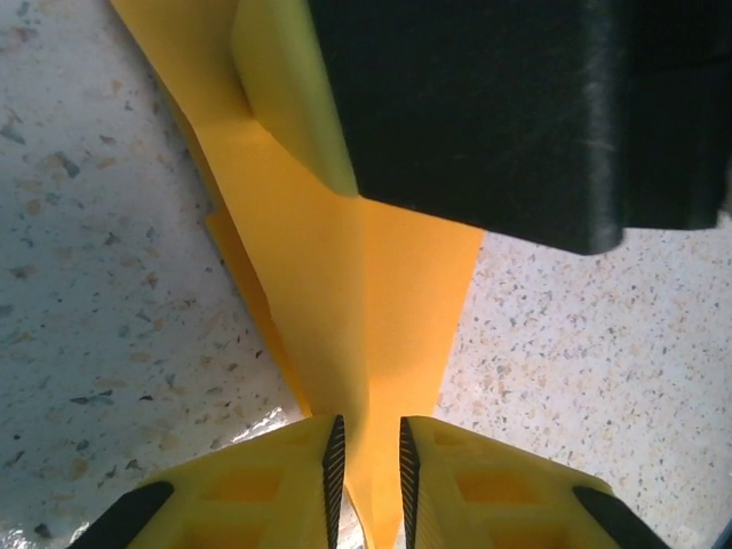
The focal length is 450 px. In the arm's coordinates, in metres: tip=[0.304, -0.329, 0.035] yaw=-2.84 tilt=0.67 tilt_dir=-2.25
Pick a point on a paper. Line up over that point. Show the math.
Paper: at (343, 286)
Going straight down, the gripper lands at: (344, 416)
Offset right in the picture ≈ 0.000 m
Offset up in the picture ≈ 0.030 m
Picture right, in the arm's axes = (cos(yaw), sin(yaw)) = (cos(-2.84), sin(-2.84)) = (-0.955, -0.297)
Picture up, in the arm's axes = (-sin(yaw), cos(yaw)) = (0.297, -0.955)
Move = offset right · picture right + offset up · picture up = 0.000 · (-0.955, -0.297) + 0.030 · (0.297, -0.955) = (0.009, -0.029) m
Goal = tip + move = (0.304, -0.329) + (0.009, -0.029) = (0.313, -0.358) m
Distance to move = √(0.009² + (-0.029)²) = 0.030 m
Already lined up (within 0.02 m)? 0.030 ≥ 0.02, so no
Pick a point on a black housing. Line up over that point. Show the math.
Black housing: at (515, 114)
Going straight down, the gripper lands at: (344, 416)
Offset right in the picture ≈ -0.007 m (measured parallel to the ground, though from here the point appears right of the landing spot)
Offset up in the picture ≈ 0.057 m
Picture right, in the arm's axes = (cos(yaw), sin(yaw)) = (cos(-2.84), sin(-2.84)) = (-0.955, -0.297)
Picture up, in the arm's axes = (-sin(yaw), cos(yaw)) = (0.297, -0.955)
Move = offset right · picture right + offset up · picture up = -0.007 · (-0.955, -0.297) + 0.057 · (0.297, -0.955) = (0.024, -0.052) m
Goal = tip + move = (0.304, -0.329) + (0.024, -0.052) = (0.328, -0.381) m
Distance to move = √(0.024² + (-0.052)²) = 0.057 m
Already lined up (within 0.02 m)? 0.057 ≥ 0.02, so no
